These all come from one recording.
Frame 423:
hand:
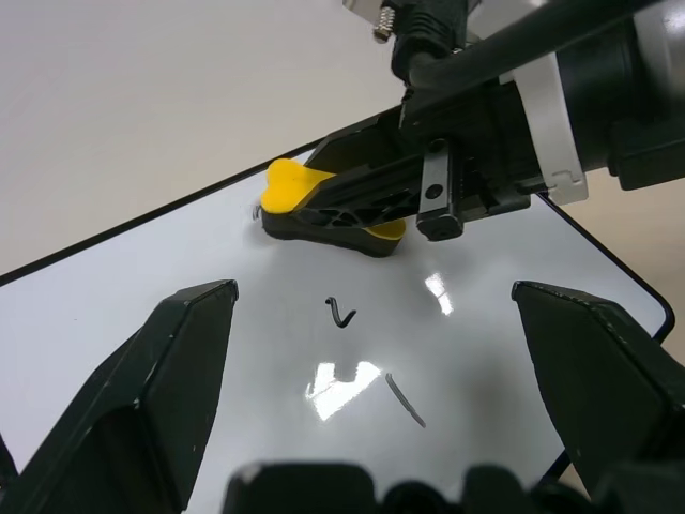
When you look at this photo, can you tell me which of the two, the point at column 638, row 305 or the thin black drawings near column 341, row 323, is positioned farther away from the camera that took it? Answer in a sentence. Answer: The farther one is the point at column 638, row 305.
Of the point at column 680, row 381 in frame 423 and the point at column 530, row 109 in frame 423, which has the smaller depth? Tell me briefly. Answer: Going with the point at column 680, row 381 in frame 423.
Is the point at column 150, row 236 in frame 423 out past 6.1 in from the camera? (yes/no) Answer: Yes.
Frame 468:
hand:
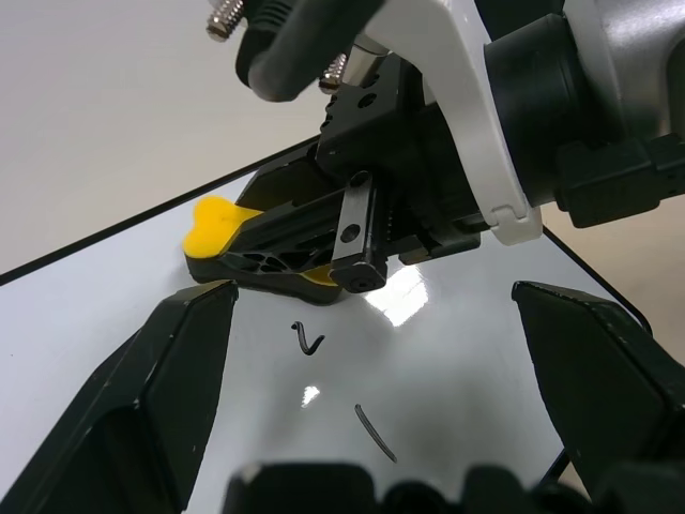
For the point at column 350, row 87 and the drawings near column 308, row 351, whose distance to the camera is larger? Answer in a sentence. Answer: It's the drawings near column 308, row 351.
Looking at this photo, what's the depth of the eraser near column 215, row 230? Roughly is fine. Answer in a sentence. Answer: The depth is 7 in.
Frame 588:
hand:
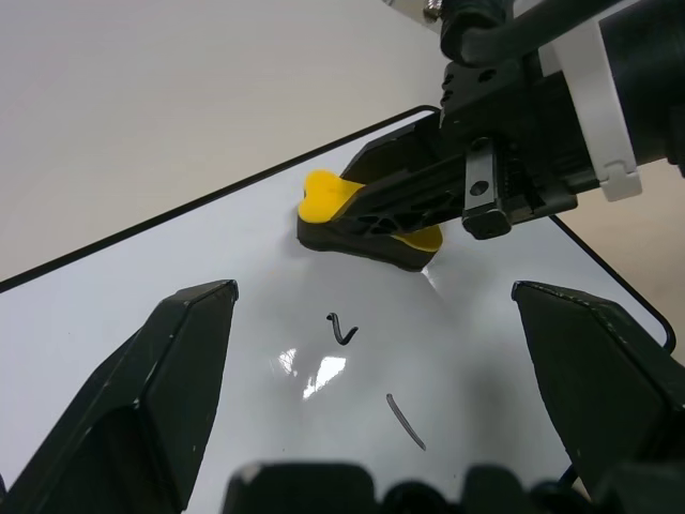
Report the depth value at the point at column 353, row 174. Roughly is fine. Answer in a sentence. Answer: I'd say 8 in.
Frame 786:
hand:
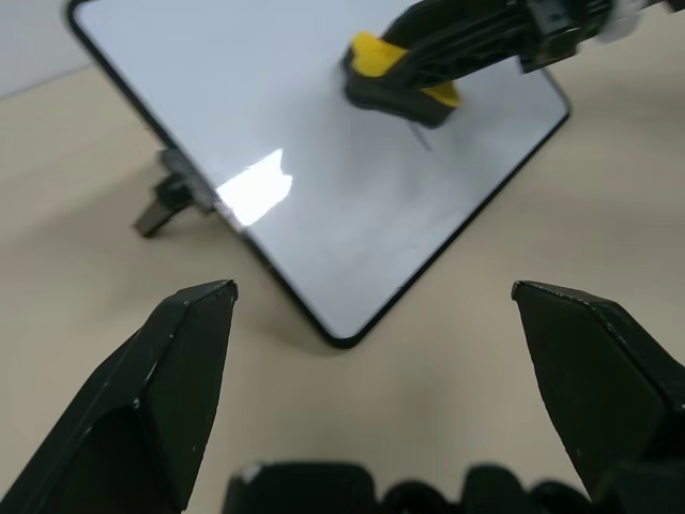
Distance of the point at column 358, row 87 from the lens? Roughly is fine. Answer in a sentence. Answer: It's 9 in away.
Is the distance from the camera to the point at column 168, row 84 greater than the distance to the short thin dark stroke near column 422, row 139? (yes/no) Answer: No.
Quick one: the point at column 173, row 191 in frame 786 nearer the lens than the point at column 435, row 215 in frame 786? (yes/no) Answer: Yes.
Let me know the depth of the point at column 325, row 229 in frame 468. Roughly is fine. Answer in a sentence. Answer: The point at column 325, row 229 in frame 468 sits about 5 in away.
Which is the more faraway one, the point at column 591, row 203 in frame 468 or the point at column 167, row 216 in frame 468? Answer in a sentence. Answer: It would be the point at column 167, row 216 in frame 468.
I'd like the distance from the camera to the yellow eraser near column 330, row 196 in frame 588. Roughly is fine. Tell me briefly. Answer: About 8 in.
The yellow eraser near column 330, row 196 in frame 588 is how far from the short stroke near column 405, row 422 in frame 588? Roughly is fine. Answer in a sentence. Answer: The distance is about 4 in.
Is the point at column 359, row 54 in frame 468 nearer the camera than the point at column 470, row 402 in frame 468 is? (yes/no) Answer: Yes.
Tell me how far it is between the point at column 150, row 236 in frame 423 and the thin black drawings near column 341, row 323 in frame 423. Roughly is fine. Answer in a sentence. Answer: The distance is about 4 in.
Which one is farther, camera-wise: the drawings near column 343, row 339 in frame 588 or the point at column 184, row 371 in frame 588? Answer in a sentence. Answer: My answer is the drawings near column 343, row 339 in frame 588.
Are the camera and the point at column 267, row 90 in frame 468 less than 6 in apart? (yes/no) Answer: Yes.
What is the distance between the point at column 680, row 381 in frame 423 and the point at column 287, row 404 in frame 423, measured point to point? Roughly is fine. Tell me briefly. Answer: roughly 5 in
